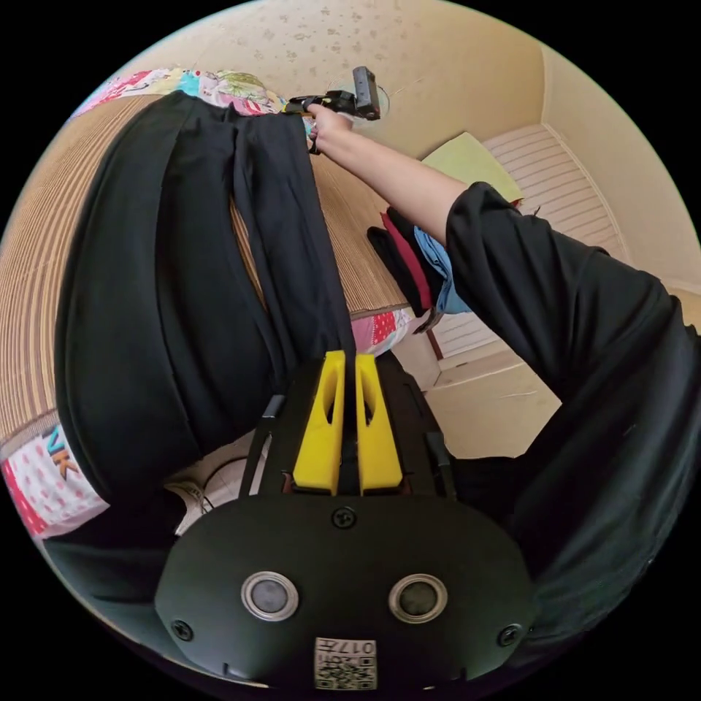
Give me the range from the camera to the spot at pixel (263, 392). Roughly 9.0 in.
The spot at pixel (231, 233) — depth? 8.4 in or so.
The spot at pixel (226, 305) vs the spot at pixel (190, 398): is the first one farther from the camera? yes
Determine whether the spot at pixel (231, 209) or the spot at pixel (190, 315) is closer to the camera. The spot at pixel (190, 315), by the look of it.
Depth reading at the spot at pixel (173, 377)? Looks like 6.0 in.
